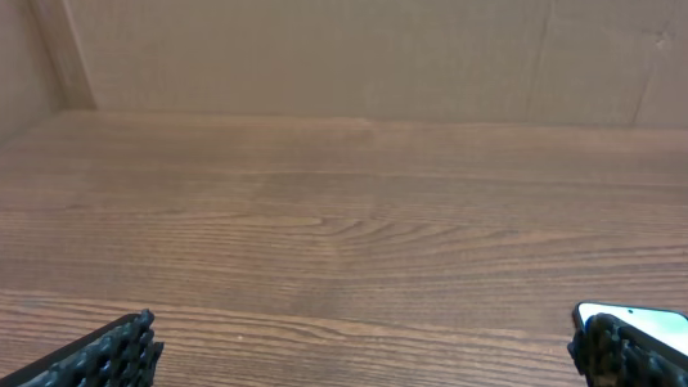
<question>How far does the camera sit from point (310, 264)?
[A] 7 inches
[B] 14 inches
[C] 2 inches
[D] 4 inches</question>
<answer>B</answer>
<question>What is the depth value of point (575, 284)?
[A] 27 inches
[B] 13 inches</question>
<answer>B</answer>
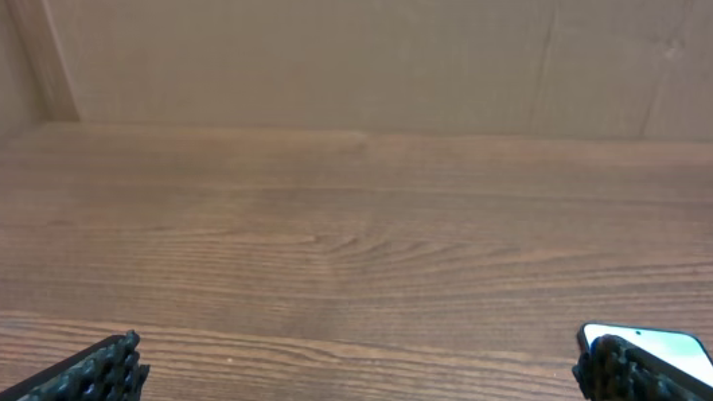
<question>How far does the camera sit from point (162, 370)?
[A] 5 inches
[B] 17 inches
[C] 11 inches
[D] 7 inches</question>
<answer>C</answer>
<question>What is the depth value of point (219, 158)?
[A] 41 inches
[B] 12 inches
[C] 76 inches
[D] 22 inches</question>
<answer>D</answer>
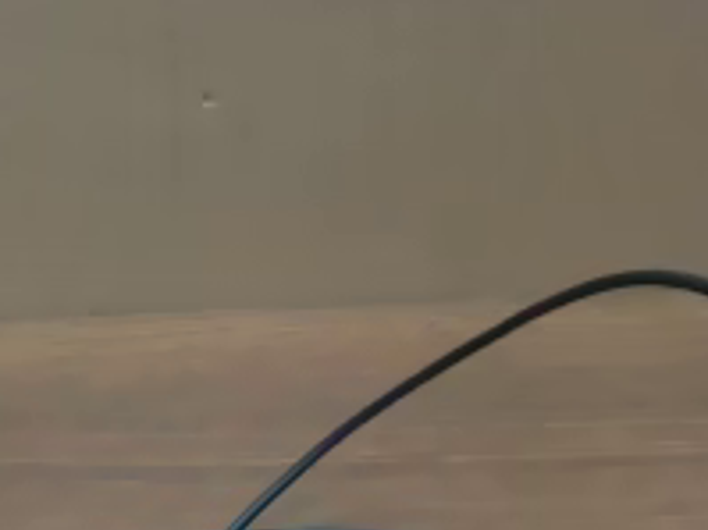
<question>How far does the camera sit from point (329, 190)?
[A] 48 inches
[B] 25 inches</question>
<answer>B</answer>
<question>What is the depth value of point (627, 510)?
[A] 18 inches
[B] 9 inches</question>
<answer>A</answer>
